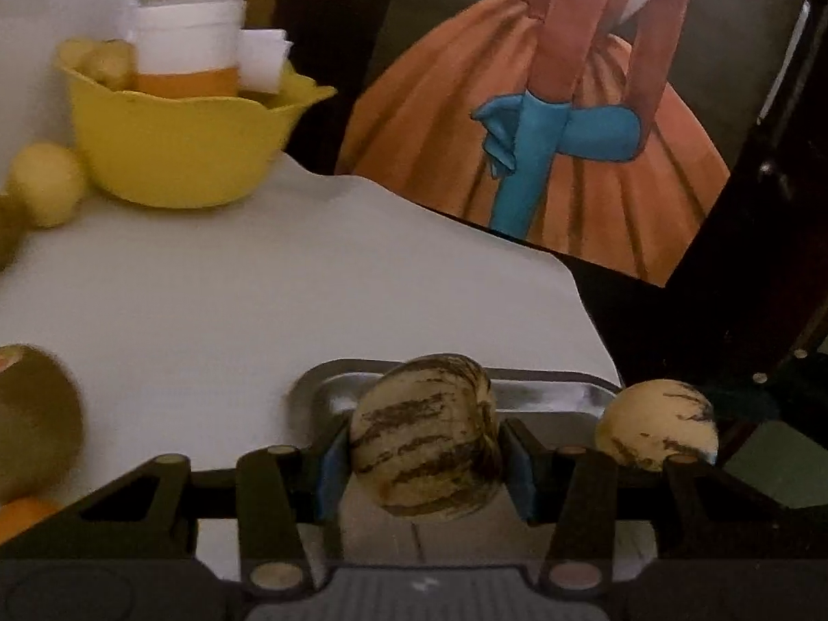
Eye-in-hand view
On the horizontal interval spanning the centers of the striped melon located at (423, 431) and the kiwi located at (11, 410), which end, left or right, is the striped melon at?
Right
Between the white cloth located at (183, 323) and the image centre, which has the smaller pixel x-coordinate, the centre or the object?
The object
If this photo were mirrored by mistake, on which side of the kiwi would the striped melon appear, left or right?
Left
